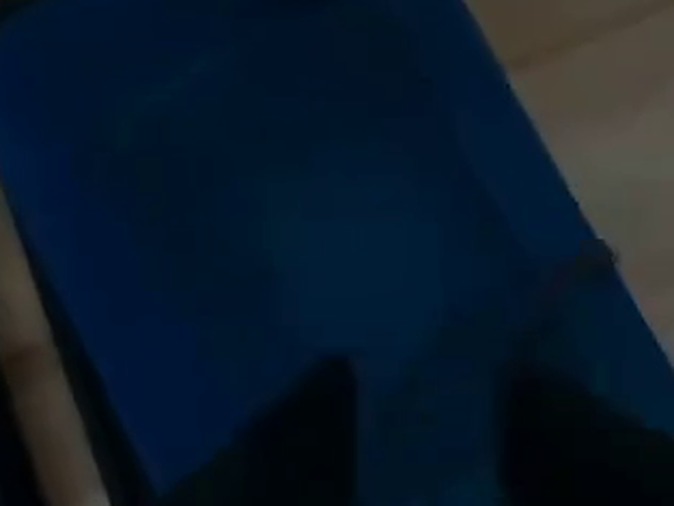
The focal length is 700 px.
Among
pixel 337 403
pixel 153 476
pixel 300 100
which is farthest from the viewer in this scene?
pixel 300 100

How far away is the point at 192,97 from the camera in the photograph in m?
0.24

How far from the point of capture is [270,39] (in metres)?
0.24

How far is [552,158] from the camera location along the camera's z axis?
225 millimetres

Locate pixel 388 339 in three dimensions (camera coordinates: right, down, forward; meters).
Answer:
(0.017, 0.028, 0.229)

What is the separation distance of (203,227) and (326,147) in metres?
0.05

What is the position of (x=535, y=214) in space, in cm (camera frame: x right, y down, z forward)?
(6.4, -1.2, 22.1)

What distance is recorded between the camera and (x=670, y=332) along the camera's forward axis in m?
0.22

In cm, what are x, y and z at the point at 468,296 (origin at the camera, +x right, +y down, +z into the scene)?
(4.3, 1.4, 22.5)

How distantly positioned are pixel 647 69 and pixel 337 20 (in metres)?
0.10

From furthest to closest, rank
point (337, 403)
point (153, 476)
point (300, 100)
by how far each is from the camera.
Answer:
point (300, 100)
point (153, 476)
point (337, 403)

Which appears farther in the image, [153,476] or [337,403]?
[153,476]

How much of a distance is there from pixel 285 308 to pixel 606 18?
142mm

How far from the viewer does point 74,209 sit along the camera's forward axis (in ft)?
0.77

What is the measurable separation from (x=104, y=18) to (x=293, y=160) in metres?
0.08

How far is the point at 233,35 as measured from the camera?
0.788ft

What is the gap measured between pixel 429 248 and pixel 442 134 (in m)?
0.04

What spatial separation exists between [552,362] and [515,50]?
0.10 meters

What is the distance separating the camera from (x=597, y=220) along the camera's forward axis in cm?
22.3

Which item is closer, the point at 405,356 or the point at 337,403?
the point at 337,403

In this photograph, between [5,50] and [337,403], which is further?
[5,50]

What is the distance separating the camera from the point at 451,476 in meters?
0.22

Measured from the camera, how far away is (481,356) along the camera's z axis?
0.22 meters
